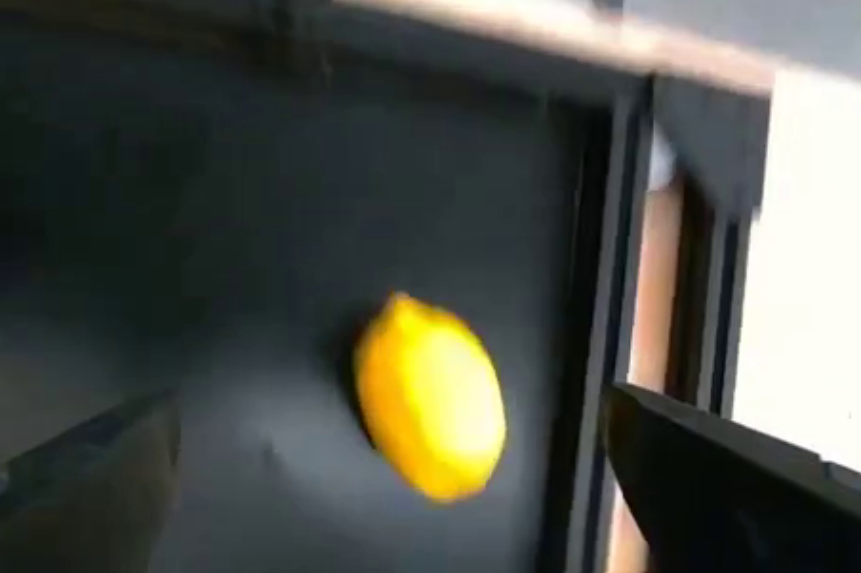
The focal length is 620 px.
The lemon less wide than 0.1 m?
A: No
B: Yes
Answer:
B
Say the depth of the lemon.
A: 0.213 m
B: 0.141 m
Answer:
A
